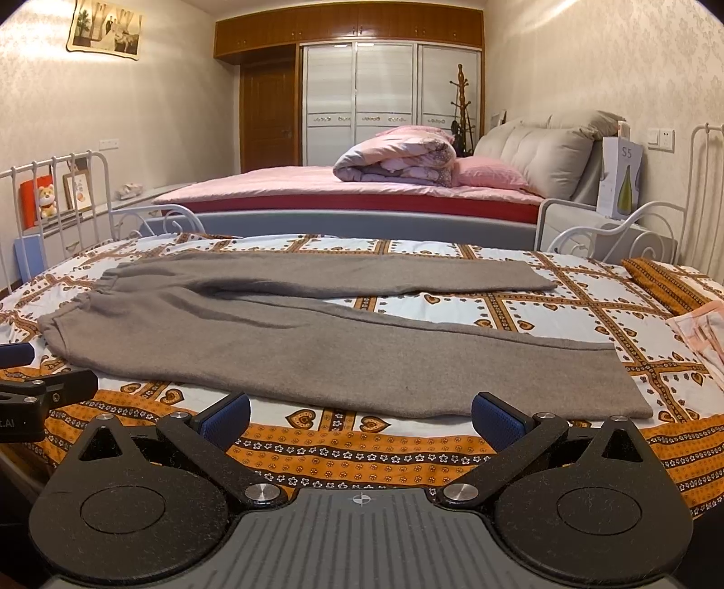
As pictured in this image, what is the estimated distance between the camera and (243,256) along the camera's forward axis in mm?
659

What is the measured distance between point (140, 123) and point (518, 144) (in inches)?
124.29

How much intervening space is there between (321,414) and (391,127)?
3.876 meters

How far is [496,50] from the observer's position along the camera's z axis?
2520 millimetres

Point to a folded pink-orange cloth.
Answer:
(702,335)

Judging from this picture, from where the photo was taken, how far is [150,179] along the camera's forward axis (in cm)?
259.7

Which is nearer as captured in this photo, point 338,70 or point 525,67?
point 525,67

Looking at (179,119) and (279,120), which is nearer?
(179,119)

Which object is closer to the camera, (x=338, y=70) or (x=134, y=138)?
(x=134, y=138)

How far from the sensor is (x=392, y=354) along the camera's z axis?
0.375m

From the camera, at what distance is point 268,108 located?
3596 millimetres

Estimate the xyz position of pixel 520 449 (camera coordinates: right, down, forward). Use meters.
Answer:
(0.038, 0.032, 0.071)

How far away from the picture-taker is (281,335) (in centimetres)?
40.4

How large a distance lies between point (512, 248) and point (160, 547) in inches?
57.48

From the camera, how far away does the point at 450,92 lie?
3199mm

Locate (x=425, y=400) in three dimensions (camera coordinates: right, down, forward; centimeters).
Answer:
(5.9, 8.0, 30.5)

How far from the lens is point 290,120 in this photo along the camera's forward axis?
362.1 centimetres

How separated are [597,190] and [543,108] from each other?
1.135 m
